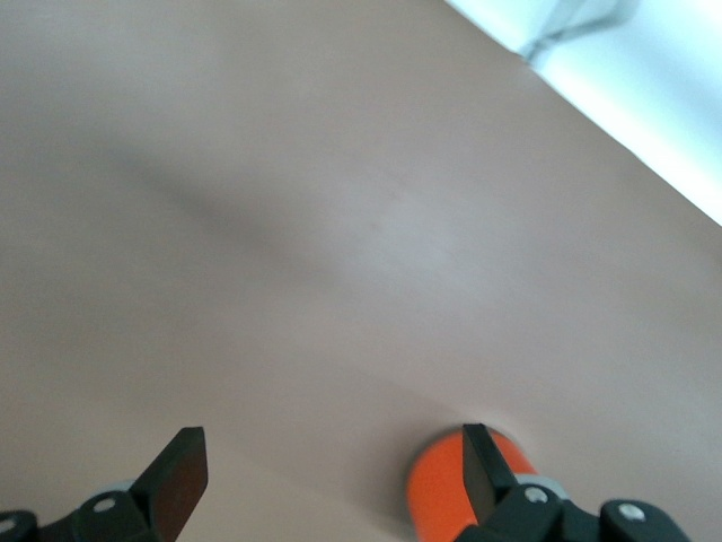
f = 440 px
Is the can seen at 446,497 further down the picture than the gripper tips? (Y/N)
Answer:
Y
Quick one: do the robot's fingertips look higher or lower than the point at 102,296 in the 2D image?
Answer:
lower
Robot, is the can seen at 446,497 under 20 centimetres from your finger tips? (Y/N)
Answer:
N
